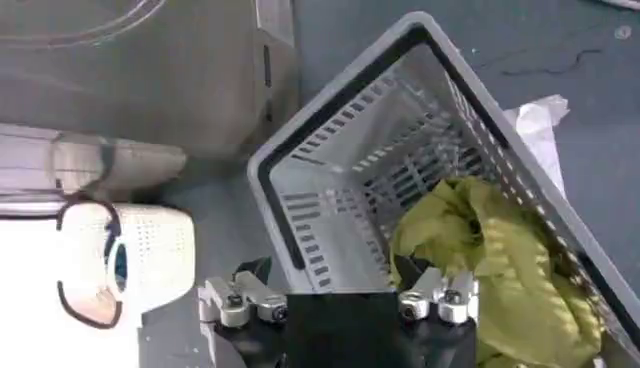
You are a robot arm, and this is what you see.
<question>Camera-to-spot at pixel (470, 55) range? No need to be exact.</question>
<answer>17 in</answer>
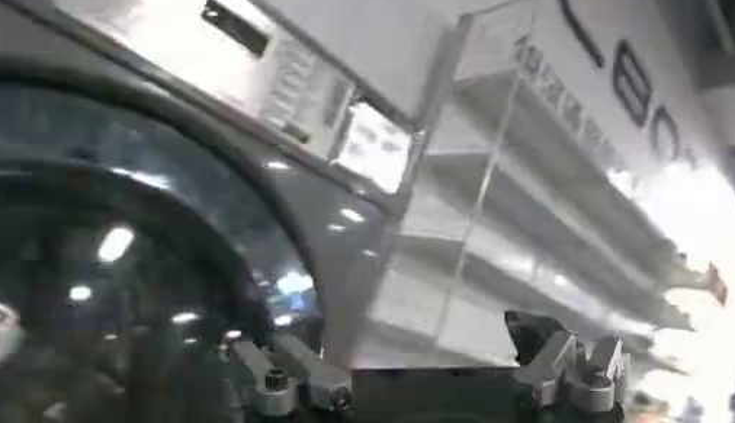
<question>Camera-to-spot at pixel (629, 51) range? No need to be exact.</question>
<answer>112 in</answer>
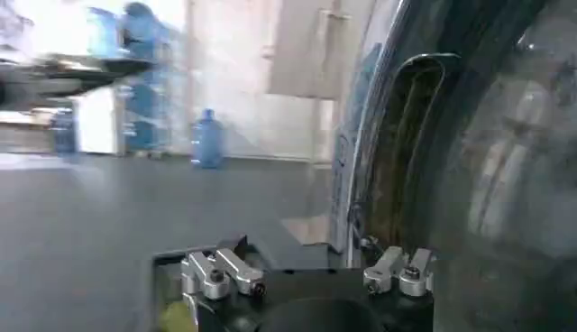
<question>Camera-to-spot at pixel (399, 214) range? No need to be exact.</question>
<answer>10 in</answer>
